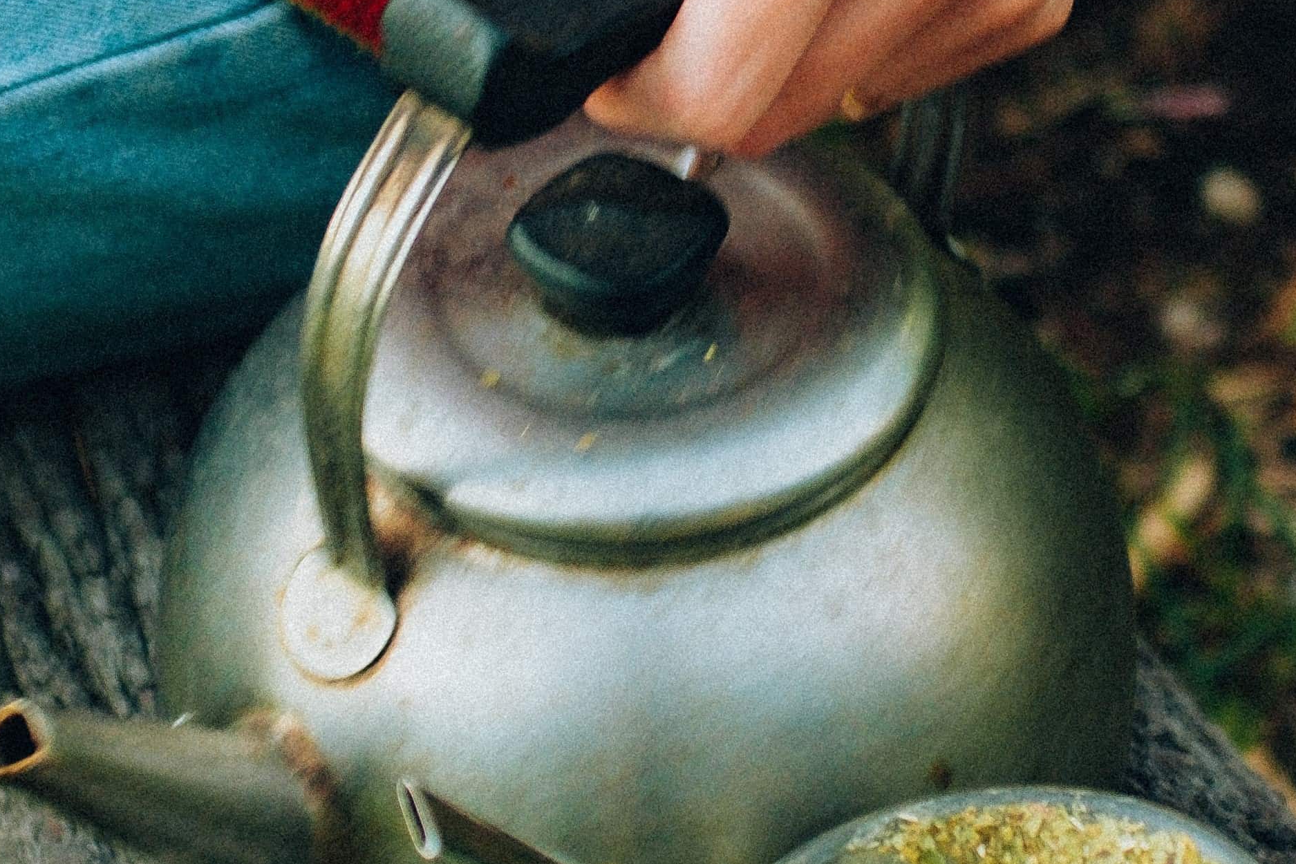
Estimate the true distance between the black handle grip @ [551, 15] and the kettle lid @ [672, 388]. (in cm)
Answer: approx 7.3 centimeters
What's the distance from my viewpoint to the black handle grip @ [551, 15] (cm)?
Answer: It's 50.4 centimeters away.
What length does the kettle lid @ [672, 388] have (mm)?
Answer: 90 millimeters or so.
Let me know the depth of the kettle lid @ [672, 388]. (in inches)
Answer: About 21.8 inches.
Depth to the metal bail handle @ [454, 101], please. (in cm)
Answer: Looks like 49.9 centimeters.
